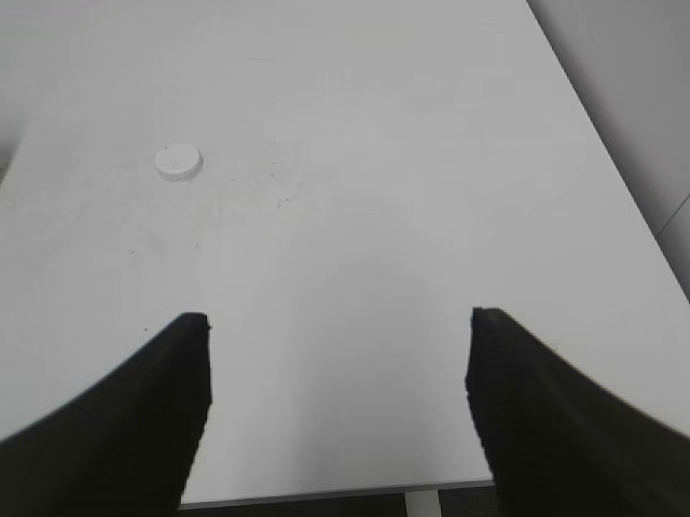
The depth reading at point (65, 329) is 359 millimeters.
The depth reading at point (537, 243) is 413 millimeters.
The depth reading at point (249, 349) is 352 millimeters.
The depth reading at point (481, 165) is 465 millimeters.
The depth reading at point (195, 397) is 108 millimeters.
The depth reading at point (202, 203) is 431 millimeters.
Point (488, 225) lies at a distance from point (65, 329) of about 318 millimeters.
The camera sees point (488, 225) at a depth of 423 millimeters.
